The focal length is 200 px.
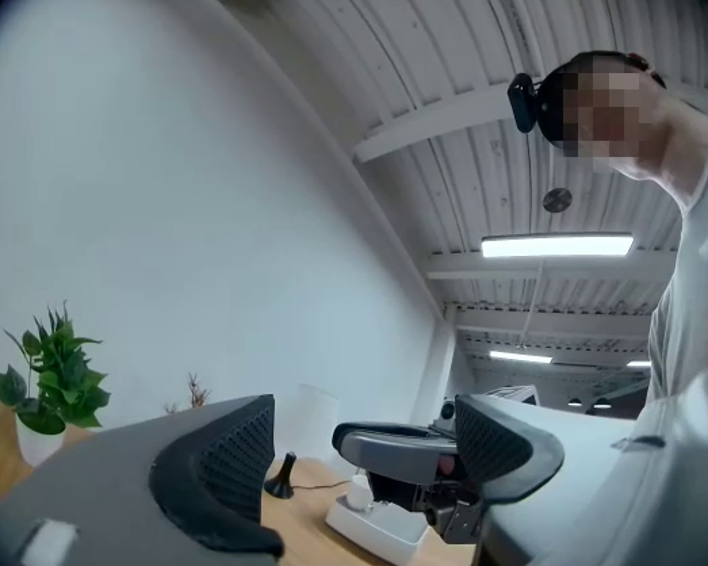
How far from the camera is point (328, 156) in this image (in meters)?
1.55

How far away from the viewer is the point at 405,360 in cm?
239.6

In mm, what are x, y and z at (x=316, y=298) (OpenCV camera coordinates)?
(-265, 108, 1412)

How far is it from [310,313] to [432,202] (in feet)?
5.13

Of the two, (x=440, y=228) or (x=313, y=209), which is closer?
(x=313, y=209)

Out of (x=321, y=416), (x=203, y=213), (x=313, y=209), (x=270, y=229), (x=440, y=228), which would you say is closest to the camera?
(x=321, y=416)

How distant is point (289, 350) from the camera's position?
122.7 centimetres

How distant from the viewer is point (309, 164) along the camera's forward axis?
4.625ft

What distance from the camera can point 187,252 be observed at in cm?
85.9

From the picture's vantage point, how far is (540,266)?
152.1cm

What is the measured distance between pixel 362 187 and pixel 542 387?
5082 millimetres

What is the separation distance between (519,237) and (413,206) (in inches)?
43.20

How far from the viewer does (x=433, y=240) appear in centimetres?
232.0

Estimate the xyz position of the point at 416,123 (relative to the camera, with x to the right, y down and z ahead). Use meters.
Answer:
(0.397, -1.042, 1.117)

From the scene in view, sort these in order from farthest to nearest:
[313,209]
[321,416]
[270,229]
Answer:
1. [313,209]
2. [270,229]
3. [321,416]

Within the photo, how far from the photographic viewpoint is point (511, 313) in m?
2.82

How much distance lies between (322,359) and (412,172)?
176.0cm

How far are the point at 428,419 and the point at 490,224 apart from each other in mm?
2647

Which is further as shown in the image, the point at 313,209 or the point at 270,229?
the point at 313,209

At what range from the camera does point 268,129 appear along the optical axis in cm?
116.6

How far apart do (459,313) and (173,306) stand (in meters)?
3.78

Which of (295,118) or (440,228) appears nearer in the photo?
(295,118)

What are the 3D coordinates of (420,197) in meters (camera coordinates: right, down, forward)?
(0.652, -0.858, 1.896)
